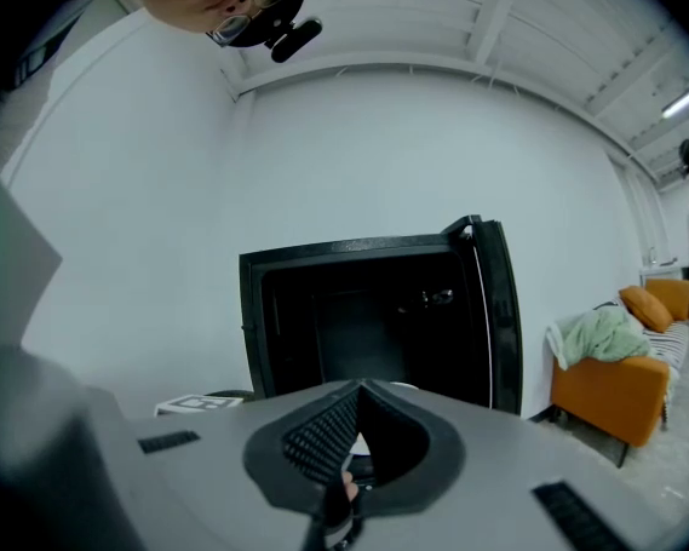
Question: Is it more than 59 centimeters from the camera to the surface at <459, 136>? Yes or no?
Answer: yes

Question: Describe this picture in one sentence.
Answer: A wide-angle view over a gripper shows a black box-like appliance in front of a white wall, with an orange sofa off to the right and part of a person's face at the top.

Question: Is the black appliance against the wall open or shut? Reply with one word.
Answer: Open

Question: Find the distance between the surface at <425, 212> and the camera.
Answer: 78.2 centimeters

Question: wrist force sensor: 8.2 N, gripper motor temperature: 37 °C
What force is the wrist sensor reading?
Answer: 8.2 N

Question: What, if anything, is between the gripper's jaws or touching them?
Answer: Can't tell for certain

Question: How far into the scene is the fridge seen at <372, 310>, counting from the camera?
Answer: 53.7 centimeters

